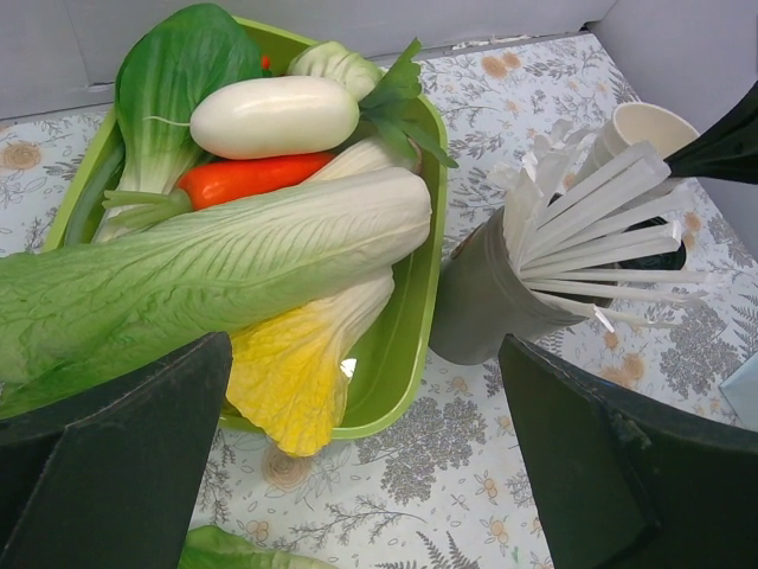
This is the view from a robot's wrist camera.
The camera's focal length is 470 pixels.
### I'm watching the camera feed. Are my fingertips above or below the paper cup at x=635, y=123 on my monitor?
The fingertips appear below the paper cup at x=635, y=123 in the image.

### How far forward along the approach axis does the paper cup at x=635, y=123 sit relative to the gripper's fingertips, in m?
Something like 0.327 metres.

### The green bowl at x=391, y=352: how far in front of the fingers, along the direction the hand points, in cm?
13.2 centimetres along the approach axis.

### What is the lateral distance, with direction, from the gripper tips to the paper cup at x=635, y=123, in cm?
25.6 centimetres right.

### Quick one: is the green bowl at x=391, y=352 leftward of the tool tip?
No.

